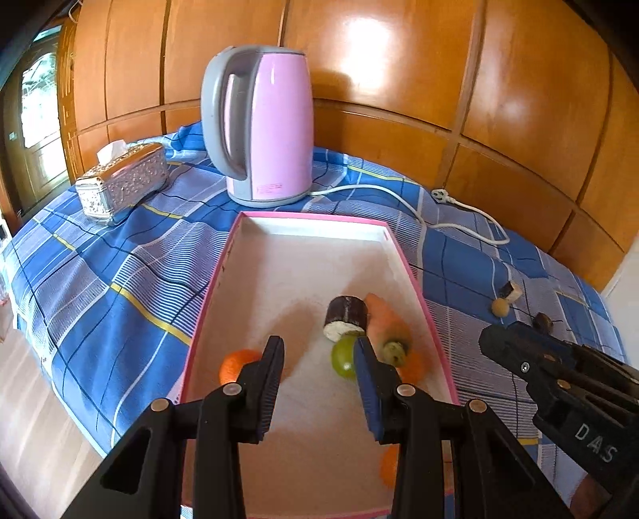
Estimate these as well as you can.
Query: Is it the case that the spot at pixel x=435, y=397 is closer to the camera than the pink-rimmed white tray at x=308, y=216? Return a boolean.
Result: true
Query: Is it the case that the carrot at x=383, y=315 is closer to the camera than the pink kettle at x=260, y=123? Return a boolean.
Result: true
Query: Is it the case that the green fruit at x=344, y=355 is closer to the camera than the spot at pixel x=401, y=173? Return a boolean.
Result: true
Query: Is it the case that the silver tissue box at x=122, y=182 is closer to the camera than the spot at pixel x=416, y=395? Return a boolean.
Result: false
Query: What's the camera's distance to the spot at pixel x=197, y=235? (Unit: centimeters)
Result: It's about 28.9 cm away.
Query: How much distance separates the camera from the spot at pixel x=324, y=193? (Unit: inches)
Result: Looks like 15.8 in.
